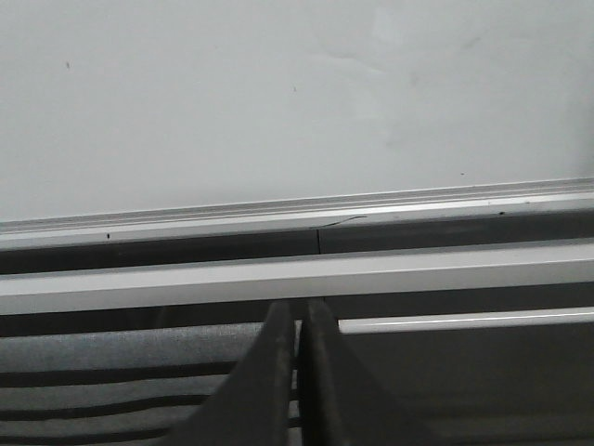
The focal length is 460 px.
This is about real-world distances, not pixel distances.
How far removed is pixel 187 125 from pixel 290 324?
157mm

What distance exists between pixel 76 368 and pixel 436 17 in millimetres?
331

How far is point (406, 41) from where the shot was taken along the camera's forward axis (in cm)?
20.3

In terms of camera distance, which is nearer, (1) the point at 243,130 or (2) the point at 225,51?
(2) the point at 225,51

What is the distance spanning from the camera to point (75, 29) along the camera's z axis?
0.668 feet

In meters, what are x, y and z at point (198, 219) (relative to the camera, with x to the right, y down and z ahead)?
(-0.057, 0.009, 0.264)

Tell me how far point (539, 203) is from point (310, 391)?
212 mm

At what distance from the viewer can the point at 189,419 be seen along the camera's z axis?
66mm

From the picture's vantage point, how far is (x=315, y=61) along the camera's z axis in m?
0.209

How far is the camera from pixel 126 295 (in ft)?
0.964

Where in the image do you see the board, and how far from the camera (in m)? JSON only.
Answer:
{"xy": [297, 93], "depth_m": 0.219}

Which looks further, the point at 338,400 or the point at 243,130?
the point at 243,130

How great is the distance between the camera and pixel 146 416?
374mm

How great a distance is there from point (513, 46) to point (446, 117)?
0.041 m

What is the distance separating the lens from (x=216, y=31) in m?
0.203

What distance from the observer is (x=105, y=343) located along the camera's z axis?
0.328 m

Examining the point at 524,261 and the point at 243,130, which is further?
the point at 524,261

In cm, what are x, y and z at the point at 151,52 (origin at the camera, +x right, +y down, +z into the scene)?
(-6.6, -6.9, 20.9)
